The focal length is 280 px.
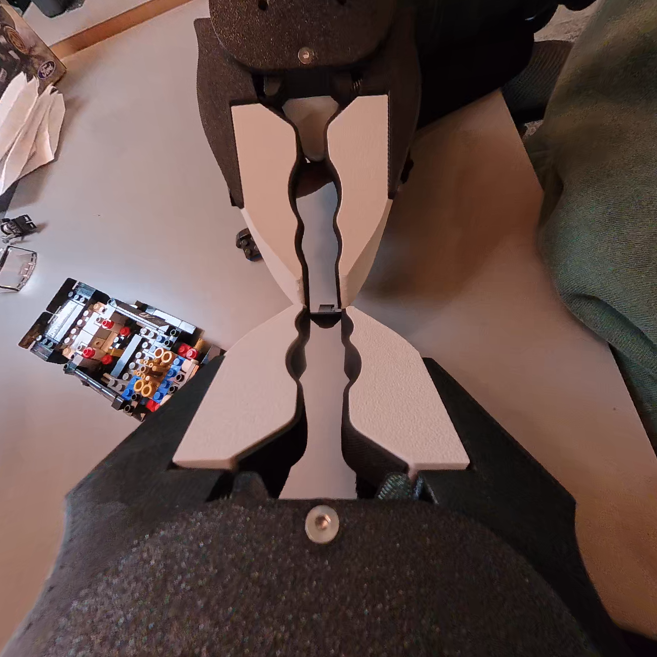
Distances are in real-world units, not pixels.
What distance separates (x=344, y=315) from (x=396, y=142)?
0.255ft

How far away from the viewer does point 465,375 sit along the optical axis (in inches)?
6.48

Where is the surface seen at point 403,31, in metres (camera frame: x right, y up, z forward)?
(0.030, 0.119, 0.114)

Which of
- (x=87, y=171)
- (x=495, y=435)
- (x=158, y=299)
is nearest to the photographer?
(x=495, y=435)

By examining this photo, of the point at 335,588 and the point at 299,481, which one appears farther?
the point at 299,481

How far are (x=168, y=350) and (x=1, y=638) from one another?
20.7 centimetres

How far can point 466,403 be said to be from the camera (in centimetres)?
7.8

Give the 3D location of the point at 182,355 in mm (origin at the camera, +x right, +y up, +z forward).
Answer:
(-102, -19, 197)

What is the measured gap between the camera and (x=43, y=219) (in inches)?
13.01

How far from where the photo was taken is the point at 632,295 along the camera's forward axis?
4.63 inches

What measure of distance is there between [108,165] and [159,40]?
0.243 metres

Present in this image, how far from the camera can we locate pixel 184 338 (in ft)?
0.693

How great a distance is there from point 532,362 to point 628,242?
0.224ft

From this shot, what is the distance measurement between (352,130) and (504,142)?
0.159 meters

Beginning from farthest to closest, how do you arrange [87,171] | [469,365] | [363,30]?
[87,171] > [469,365] > [363,30]

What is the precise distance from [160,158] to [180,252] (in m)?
0.142

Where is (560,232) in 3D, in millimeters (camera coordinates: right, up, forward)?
(118, 49, 144)

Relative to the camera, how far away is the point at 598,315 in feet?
0.447

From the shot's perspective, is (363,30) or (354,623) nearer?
(354,623)

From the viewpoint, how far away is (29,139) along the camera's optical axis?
364 millimetres

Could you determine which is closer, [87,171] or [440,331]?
[440,331]

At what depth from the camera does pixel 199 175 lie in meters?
0.287

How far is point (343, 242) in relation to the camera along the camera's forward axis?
0.428 ft
